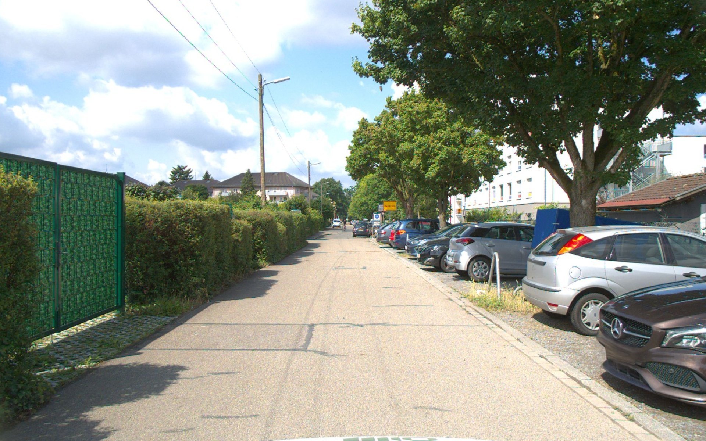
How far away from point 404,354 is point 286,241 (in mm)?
18194

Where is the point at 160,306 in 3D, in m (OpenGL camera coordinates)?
(-3.16, -1.36, -9.45)

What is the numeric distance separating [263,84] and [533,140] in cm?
1663

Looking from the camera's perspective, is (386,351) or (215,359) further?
(386,351)

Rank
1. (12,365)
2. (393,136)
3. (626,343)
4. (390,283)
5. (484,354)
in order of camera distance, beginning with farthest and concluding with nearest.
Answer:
(393,136)
(390,283)
(484,354)
(626,343)
(12,365)

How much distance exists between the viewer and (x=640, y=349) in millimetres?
5073

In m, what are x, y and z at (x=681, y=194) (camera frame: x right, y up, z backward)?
(10.79, 0.71, -19.87)

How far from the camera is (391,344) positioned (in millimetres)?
7367

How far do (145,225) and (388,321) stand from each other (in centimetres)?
443

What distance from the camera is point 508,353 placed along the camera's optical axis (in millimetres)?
6921

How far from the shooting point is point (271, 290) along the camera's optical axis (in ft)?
41.6

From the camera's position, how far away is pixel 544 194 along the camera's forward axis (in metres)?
55.6

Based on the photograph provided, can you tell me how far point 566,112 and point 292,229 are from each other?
58.4 ft

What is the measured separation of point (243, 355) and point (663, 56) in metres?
7.37

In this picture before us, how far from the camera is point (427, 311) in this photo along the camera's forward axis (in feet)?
33.3

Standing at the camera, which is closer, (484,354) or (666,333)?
(666,333)

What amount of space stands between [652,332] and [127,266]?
787 cm

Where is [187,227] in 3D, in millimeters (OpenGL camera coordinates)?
(-3050, -174, -10573)

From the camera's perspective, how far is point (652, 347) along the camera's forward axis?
4959mm

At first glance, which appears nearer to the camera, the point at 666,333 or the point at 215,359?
the point at 666,333

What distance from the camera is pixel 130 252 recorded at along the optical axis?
9780 millimetres

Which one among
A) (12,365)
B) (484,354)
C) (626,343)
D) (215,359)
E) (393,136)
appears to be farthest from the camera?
(393,136)

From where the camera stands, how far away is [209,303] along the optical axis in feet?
34.9
